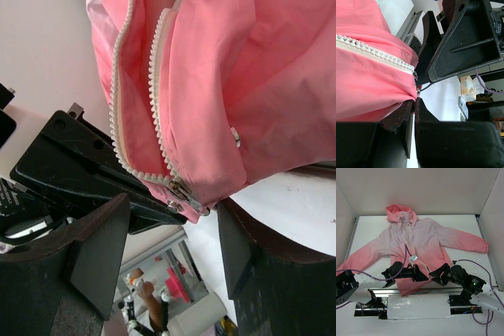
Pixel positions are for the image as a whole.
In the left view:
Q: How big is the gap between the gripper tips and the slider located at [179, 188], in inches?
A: 0.6 in.
